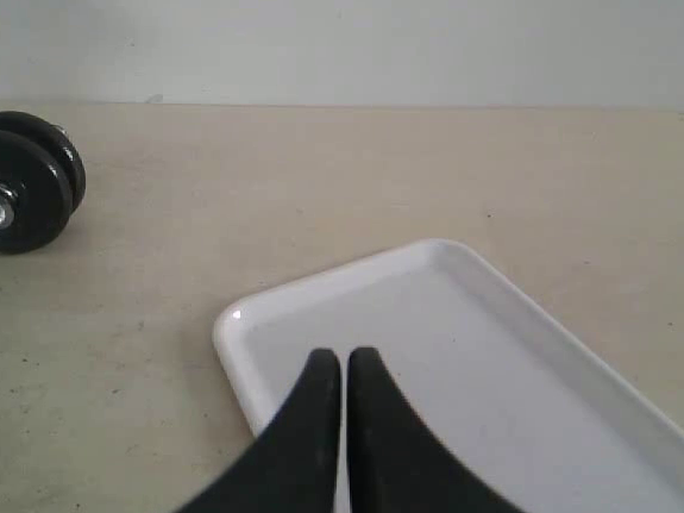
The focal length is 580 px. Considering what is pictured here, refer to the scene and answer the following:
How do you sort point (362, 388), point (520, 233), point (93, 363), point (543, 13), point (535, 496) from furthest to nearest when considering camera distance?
point (543, 13) > point (520, 233) > point (93, 363) > point (535, 496) > point (362, 388)

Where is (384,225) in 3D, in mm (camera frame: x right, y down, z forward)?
(35, -25, 471)

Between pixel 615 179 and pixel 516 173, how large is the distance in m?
0.09

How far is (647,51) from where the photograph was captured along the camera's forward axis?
1.987 feet

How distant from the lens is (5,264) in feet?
1.42

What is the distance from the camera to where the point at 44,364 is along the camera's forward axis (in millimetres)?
357

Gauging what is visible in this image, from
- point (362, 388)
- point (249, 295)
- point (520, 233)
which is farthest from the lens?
point (520, 233)

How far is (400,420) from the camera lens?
0.290 feet

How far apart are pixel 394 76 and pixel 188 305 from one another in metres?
0.36

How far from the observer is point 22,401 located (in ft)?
1.10

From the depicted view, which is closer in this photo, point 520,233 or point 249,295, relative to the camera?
point 249,295

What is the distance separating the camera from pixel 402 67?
62.5 cm

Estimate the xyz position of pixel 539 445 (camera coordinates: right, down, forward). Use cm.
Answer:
(10.4, 9.9, 31.4)

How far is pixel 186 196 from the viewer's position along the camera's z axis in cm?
50.4

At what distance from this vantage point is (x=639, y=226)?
471 millimetres

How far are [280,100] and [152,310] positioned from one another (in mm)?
338

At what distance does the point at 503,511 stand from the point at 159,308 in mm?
357

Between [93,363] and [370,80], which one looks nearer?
[93,363]

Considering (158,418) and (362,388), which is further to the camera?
(158,418)

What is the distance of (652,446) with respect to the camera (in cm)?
31.4

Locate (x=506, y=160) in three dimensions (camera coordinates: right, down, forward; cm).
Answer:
(15.8, -9.3, 55.8)

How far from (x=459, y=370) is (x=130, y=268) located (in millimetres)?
243

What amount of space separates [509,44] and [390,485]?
0.61 m
